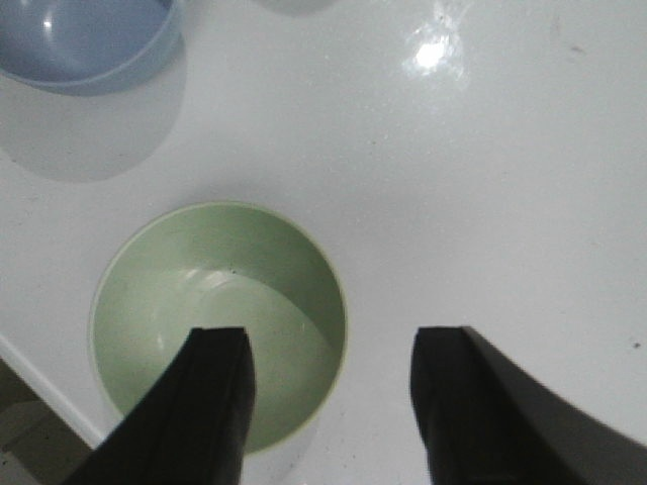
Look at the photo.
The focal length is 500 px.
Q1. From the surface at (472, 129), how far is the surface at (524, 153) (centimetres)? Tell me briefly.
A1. Just about 3.6 centimeters.

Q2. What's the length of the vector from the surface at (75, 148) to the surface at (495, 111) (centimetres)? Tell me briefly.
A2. My estimate is 27.5 centimeters.

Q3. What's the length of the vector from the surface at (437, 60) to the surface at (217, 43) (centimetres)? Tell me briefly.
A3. It comes to 14.7 centimeters.

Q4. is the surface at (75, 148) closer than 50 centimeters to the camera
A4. Yep.

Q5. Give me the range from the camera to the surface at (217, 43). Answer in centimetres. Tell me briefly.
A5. Maybe 33.5 centimeters.

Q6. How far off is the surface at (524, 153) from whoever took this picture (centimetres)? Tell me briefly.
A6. Roughly 32.2 centimeters.

